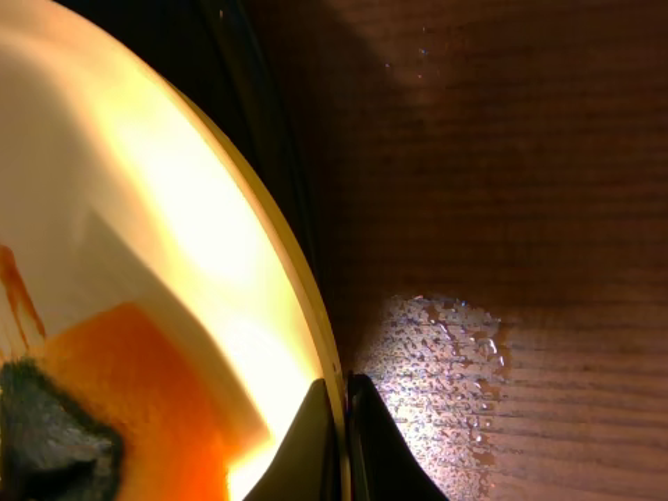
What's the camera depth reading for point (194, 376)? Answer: 110 millimeters.
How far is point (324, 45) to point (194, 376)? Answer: 85 millimeters.
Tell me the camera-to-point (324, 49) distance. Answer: 106 millimeters.
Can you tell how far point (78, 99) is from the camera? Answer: 106 millimeters.
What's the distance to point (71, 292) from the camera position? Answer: 124 millimeters.
